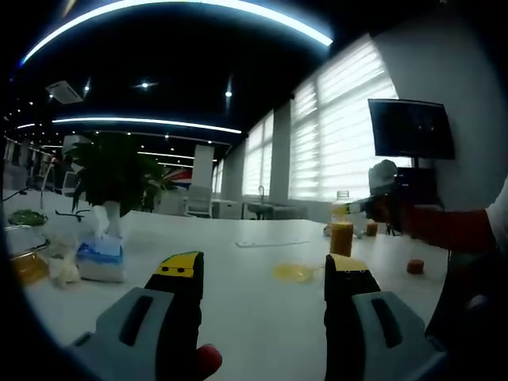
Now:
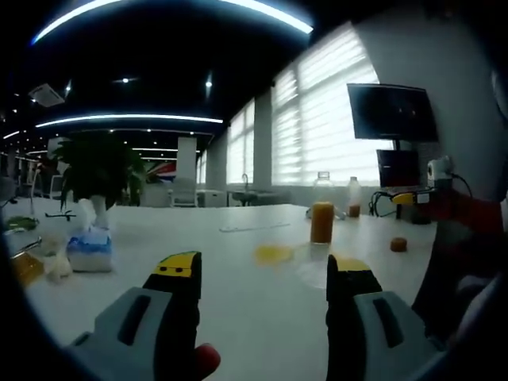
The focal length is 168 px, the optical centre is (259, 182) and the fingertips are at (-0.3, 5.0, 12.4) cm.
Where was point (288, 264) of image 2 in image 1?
[306, 283]
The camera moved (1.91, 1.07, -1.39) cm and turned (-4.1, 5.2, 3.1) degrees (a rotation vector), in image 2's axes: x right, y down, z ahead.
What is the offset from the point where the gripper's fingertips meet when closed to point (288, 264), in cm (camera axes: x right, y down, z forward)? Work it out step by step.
Match in image 1: (306, 283)
Lens distortion: too large to triangulate
Estimated depth: about 32.6 cm
Right of the camera: about 6.2 cm
Down from the camera: about 17.6 cm
From the fingertips = (right, down, depth) - fingertips = (6.2, 17.6, 32.6) - (-0.3, 5.0, 12.4) = (6.5, 12.6, 20.2) cm
Would closing now pinch that exact spot? no
